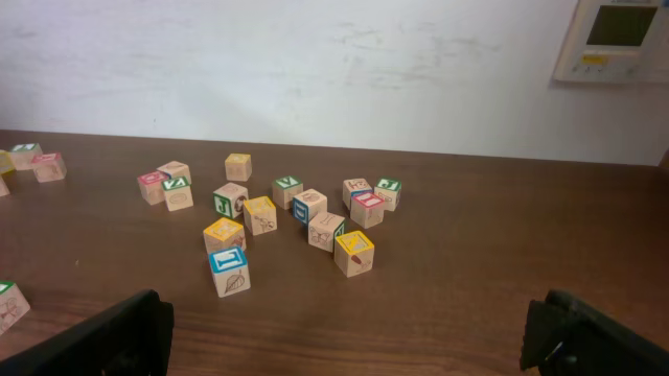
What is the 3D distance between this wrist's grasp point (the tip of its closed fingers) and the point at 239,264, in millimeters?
229

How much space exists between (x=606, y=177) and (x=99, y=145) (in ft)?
2.872

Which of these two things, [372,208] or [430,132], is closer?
[372,208]

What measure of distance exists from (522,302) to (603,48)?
44.2 centimetres

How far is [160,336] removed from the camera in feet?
0.285

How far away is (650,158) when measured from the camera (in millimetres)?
606

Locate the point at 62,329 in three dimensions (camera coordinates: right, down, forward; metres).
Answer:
(-0.222, 0.117, 0.276)

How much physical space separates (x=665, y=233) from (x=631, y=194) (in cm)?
10.3

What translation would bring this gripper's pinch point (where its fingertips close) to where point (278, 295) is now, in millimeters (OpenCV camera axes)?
(-49, 66, 221)

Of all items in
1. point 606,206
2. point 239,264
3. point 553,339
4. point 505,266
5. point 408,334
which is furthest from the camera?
point 606,206

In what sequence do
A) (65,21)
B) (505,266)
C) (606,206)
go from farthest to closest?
(65,21)
(606,206)
(505,266)

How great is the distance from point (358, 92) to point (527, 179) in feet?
1.018

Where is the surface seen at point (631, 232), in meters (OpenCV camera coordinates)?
(0.382, 0.058, 0.426)

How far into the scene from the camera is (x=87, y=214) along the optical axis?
0.415 meters

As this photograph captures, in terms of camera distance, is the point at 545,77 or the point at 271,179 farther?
the point at 545,77

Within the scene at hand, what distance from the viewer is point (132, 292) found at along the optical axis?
1.022 feet

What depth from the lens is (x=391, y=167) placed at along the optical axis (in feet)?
1.837

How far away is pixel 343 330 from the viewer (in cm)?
28.5

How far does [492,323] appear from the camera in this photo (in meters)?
0.295

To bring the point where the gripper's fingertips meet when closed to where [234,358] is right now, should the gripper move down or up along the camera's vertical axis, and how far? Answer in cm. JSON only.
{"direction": "down", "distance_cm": 9.7}

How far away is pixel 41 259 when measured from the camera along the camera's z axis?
13.61 inches

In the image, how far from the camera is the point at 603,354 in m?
0.066

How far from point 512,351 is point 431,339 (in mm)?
65

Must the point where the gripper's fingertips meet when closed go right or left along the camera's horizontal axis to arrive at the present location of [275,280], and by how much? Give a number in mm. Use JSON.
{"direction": "left", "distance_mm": 55}

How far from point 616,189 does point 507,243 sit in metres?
0.278

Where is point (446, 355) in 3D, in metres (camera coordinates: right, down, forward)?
(0.091, 0.134, 0.267)

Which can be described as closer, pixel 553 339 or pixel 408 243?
pixel 553 339
